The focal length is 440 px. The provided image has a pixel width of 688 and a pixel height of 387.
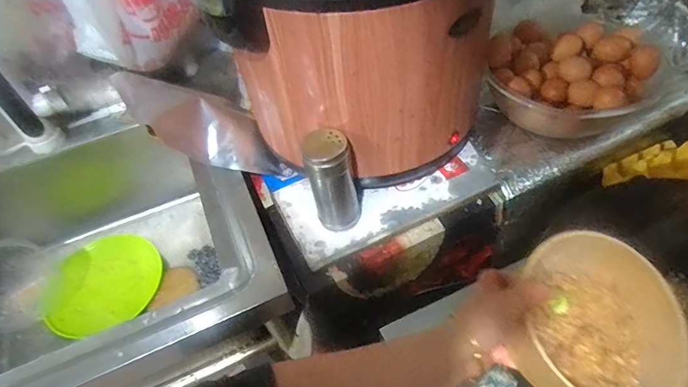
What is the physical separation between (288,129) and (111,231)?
517mm

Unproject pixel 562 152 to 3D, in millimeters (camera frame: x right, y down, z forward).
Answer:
(373, -70, 733)

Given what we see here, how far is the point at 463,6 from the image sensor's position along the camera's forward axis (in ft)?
1.683

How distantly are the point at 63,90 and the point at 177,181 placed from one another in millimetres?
258

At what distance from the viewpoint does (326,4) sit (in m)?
0.464

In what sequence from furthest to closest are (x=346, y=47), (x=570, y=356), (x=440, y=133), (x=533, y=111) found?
(x=533, y=111) → (x=440, y=133) → (x=346, y=47) → (x=570, y=356)

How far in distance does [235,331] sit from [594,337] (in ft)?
1.438

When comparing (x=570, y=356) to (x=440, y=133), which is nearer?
(x=570, y=356)

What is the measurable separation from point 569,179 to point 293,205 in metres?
0.468

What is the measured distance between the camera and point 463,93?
0.618 m

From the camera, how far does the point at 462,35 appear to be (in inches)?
21.46

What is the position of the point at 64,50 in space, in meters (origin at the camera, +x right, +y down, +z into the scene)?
(-0.430, -0.220, 0.709)

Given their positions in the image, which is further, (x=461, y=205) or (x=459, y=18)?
(x=461, y=205)

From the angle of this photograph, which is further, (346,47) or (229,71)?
(229,71)

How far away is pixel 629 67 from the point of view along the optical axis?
0.718m

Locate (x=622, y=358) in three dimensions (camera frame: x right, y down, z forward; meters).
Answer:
(0.251, 0.149, 0.380)

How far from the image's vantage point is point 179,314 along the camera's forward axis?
59.1 cm

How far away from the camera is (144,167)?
0.919 m

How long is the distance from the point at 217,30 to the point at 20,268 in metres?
0.625

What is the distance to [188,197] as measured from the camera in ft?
3.231

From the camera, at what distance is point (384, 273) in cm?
69.3

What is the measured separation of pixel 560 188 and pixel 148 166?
0.792m

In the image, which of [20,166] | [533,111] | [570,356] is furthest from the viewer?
[20,166]
